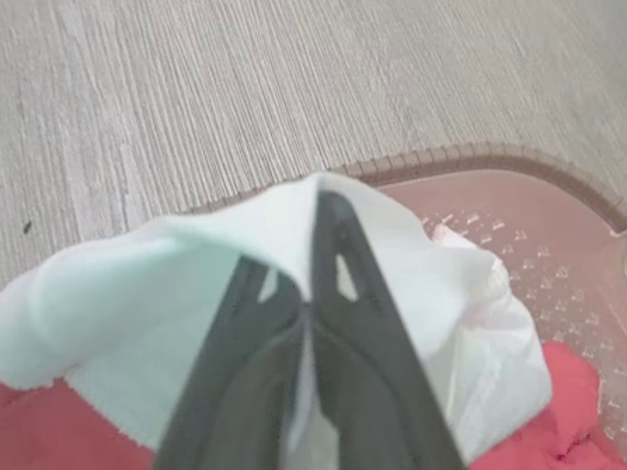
Between the spot at (330, 83) and the spot at (613, 279), the one lying at greater depth is the spot at (330, 83).
Of the spot at (578, 226) and the spot at (459, 133), the more distant from the viewpoint is the spot at (459, 133).
By my estimate, the spot at (309, 65) is 49.5 cm from the camera.
Looking through the camera, the spot at (369, 54) is about 50.6 cm away.
By my estimate, the spot at (549, 220) is 32.4 cm from the camera.
